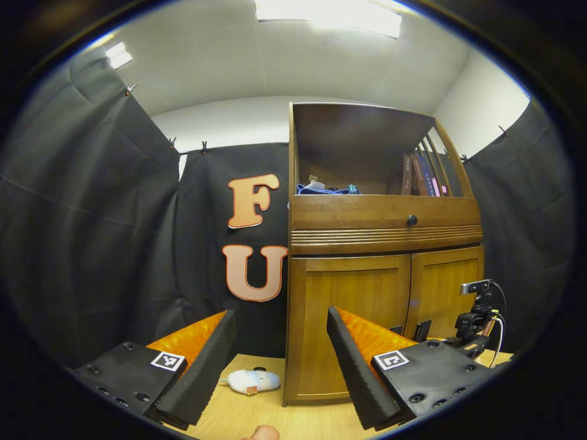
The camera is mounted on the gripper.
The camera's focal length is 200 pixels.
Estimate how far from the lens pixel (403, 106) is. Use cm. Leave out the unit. 180
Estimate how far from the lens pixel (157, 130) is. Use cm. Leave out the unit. 75
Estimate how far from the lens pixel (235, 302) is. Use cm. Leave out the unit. 86
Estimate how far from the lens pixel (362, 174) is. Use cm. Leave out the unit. 90
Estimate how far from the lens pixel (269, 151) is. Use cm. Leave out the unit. 109
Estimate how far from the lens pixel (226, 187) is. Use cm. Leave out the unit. 101
